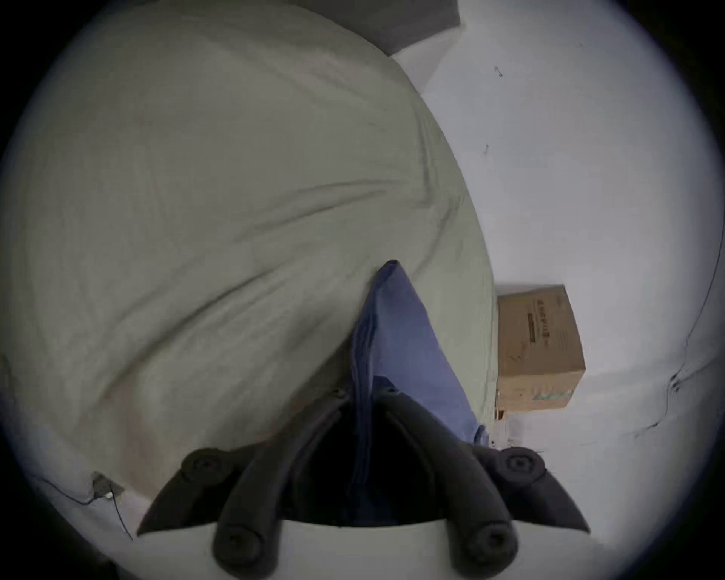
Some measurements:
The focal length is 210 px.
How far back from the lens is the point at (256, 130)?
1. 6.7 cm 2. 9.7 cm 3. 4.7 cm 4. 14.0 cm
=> 2. 9.7 cm
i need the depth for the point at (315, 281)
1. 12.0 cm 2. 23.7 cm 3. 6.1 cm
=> 1. 12.0 cm
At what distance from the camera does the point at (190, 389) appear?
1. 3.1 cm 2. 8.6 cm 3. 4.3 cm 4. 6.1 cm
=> 4. 6.1 cm
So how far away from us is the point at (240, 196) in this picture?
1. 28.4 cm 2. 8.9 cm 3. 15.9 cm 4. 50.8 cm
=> 2. 8.9 cm
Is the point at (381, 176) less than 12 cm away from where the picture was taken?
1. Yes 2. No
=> 2. No
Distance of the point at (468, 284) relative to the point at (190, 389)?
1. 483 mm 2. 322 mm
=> 1. 483 mm
